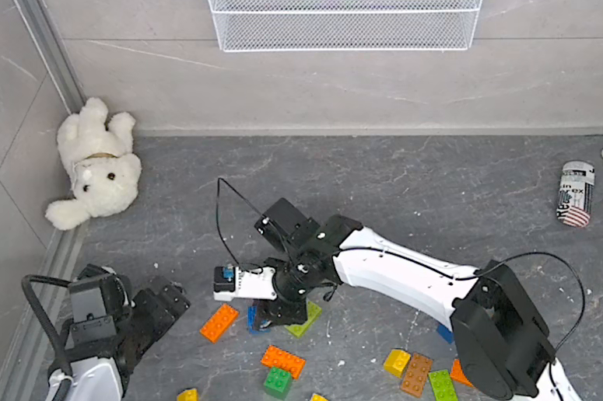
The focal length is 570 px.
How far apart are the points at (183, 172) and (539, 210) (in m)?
0.720
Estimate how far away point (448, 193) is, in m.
1.132
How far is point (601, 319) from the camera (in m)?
0.961
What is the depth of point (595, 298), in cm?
98.3
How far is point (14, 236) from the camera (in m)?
0.994
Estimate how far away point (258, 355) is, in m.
0.912
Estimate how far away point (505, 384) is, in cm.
59.0
